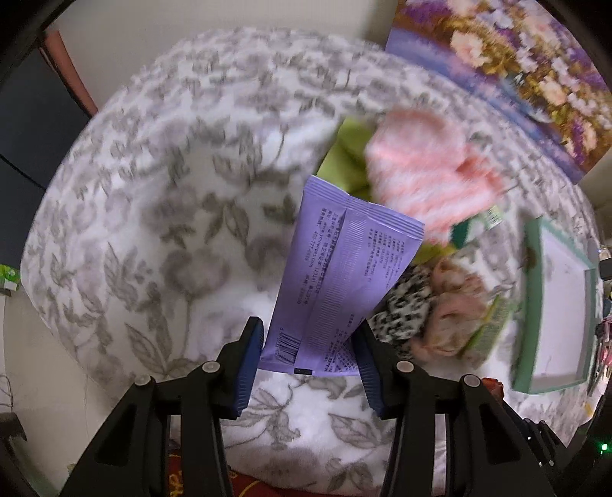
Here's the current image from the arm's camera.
Does point (226, 376) appear deeper in the image than point (141, 299)? Return a boolean.
Answer: False
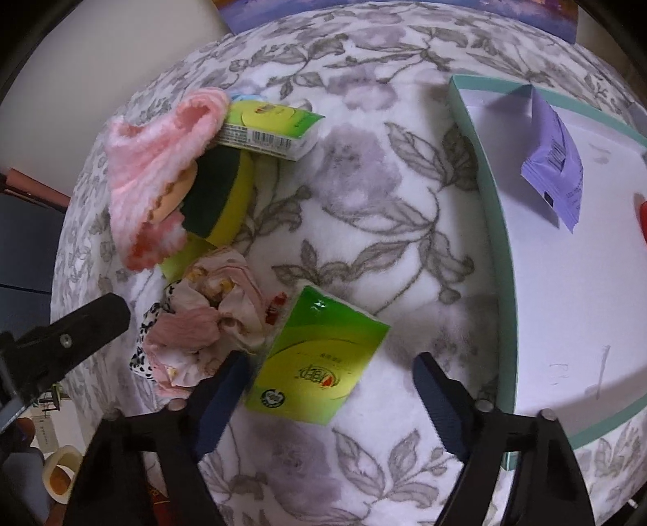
Does point (457, 240) appear deeper in the image than point (128, 275)? Return a boolean.
Answer: False
